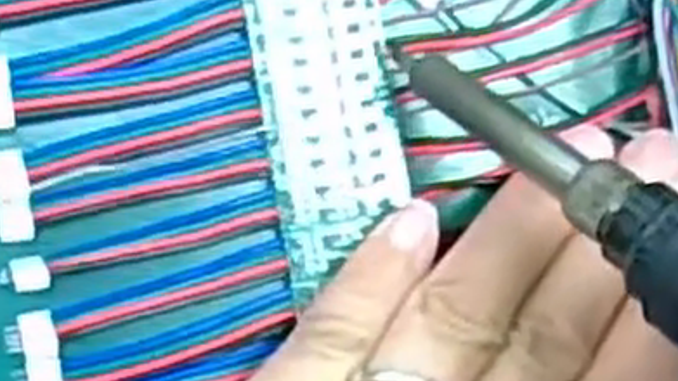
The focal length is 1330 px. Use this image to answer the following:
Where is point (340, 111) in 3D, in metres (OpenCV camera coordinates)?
(0.000, -0.015, 0.255)

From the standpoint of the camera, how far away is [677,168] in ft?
0.841

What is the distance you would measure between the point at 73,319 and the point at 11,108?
0.134 feet

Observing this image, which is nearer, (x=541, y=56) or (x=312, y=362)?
(x=312, y=362)

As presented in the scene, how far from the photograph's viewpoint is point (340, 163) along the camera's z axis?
0.838ft

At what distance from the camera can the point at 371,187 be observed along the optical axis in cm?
25.6

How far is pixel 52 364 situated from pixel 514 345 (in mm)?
84

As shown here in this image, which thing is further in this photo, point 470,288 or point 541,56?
point 541,56

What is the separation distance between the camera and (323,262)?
0.254 m

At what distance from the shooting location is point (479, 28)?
268 millimetres

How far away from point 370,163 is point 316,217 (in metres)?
0.015

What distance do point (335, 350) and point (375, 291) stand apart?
0.044 ft

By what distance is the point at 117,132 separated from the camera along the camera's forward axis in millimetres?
251

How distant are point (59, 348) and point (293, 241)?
0.159 feet

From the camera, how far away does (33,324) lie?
0.791 feet

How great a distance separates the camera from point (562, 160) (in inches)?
8.78

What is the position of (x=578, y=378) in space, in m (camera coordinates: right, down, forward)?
(0.044, 0.034, 0.248)

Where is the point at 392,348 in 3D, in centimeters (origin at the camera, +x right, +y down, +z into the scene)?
(1.0, 2.8, 23.9)

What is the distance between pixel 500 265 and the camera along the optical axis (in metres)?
0.245

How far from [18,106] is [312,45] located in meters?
0.057
